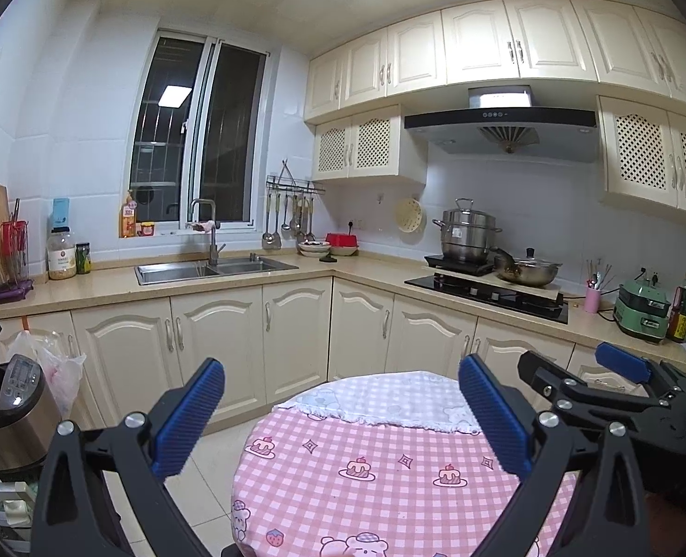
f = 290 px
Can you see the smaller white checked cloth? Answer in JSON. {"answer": true}
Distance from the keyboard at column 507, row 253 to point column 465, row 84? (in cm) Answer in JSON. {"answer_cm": null}
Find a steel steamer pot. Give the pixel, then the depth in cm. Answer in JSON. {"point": [466, 234], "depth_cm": 122.5}
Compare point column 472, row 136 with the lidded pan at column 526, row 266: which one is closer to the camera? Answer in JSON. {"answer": "lidded pan at column 526, row 266"}
